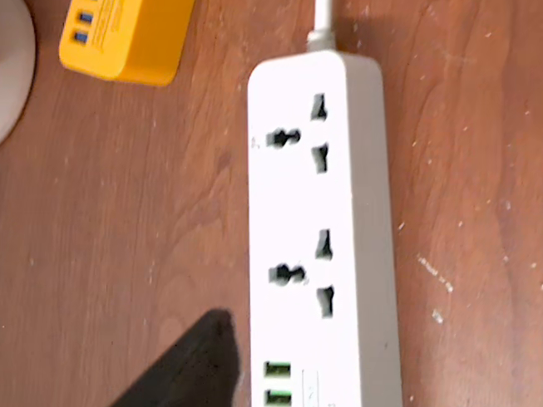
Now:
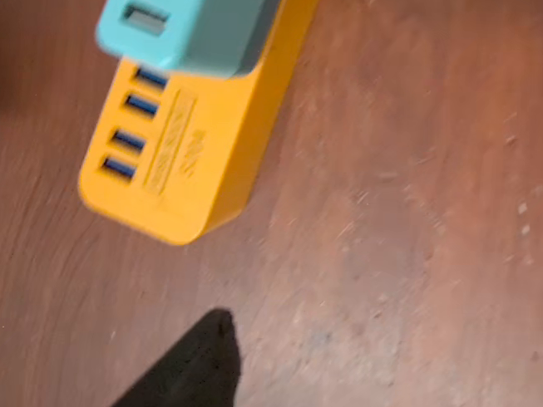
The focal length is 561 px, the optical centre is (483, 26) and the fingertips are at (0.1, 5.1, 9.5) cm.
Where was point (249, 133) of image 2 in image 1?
out of view
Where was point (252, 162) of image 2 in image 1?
[175, 33]
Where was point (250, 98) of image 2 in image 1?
out of view
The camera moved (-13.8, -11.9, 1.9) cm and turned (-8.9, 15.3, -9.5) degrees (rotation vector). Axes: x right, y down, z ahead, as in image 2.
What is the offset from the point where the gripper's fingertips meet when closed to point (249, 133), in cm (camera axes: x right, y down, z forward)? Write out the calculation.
Same point in image 1: out of view, so can't triangulate
Estimated depth ≈ 20.4 cm
Right of the camera ≈ -8.5 cm
Down from the camera ≈ 3.6 cm
Offset = (right, down, depth) - fingertips = (-8.5, 3.6, 20.4) - (0.1, 5.1, 9.5) = (-8.6, -1.5, 10.9) cm
Between the fingers? no
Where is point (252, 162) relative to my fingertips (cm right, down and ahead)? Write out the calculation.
Same point in image 1: (175, 33)
Lens distortion: small
With the camera's turn undone = (175, 33) rotated by (8.9, -15.3, 9.5) degrees = (-57, -141)
Disparity in x = -57 - 252 = -309 px
Pixels from centre = -57 - 483 = -540 px
Depth = (focal length * move right - pixels from centre * move ahead) / disparity = (561 * (-13.8) - (-540) * 1.9) / (-309) = (-7741.8 - (-1026)) / (-309) = -6715.8 / (-309) = 21.7 cm
Right of the camera ≈ -8.9 cm
Down from the camera ≈ 4.9 cm
Offset = (right, down, depth) - fingertips = (-8.9, 4.9, 21.7) - (0.1, 5.1, 9.5) = (-9.0, -0.2, 12.2) cm
Between the fingers? no
